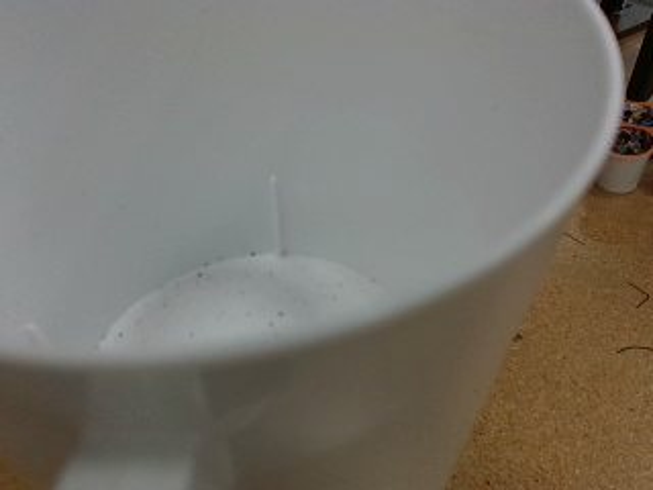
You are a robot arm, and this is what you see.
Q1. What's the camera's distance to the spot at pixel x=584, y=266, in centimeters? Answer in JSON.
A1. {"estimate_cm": 47.3}

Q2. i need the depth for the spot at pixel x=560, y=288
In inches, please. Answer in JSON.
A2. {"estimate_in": 18.0}

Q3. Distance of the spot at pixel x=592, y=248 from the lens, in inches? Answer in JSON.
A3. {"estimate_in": 19.2}

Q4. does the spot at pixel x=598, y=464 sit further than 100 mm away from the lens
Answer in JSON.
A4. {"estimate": true}

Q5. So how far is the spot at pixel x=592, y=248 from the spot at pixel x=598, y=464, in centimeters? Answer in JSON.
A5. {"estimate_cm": 18.9}

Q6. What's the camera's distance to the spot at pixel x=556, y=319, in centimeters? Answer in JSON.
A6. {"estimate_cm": 43.4}

